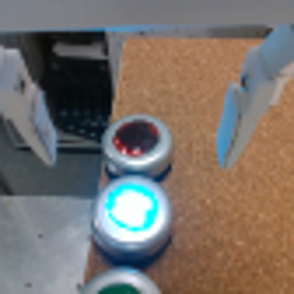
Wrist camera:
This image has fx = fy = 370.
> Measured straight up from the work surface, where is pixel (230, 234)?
Its height is 0.000 meters.
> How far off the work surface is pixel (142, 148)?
It's 0.041 meters up.
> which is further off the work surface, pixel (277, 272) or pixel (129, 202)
It's pixel (129, 202).
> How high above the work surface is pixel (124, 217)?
Its height is 0.042 meters.
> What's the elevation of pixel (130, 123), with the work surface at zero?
It's 0.043 meters up.
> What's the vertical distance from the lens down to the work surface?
It's 0.304 meters up.
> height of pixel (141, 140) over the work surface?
Its height is 0.042 meters.
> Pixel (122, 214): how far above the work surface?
It's 0.042 meters up.
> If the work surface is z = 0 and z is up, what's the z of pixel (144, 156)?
It's 0.039 meters up.
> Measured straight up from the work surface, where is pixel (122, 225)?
Its height is 0.041 meters.
